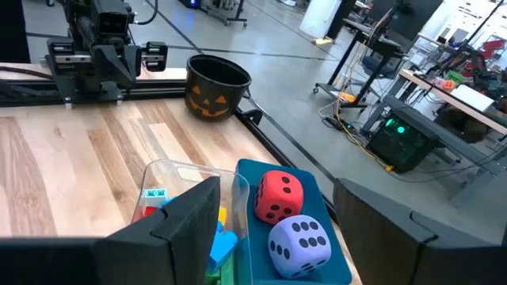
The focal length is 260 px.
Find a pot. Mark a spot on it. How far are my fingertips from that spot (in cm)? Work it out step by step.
Where the fingertips would meet: at (278, 188), depth ≈ 10.9 cm
Pot: at (207, 90), depth ≈ 65.1 cm
Forward = object depth - fingertip depth = 65.1 - 10.9 = 54.2 cm
Right of the fingertips ≈ -12.6 cm
Down from the fingertips ≈ -15.5 cm
Total distance = sqrt(forward^2 + right^2 + down^2) = sqrt(54.2^2 + (-12.6)^2 + (-15.5)^2) = 57.8 cm
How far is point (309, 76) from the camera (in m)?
4.396
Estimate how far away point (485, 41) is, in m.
3.349
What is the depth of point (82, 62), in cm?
41.8
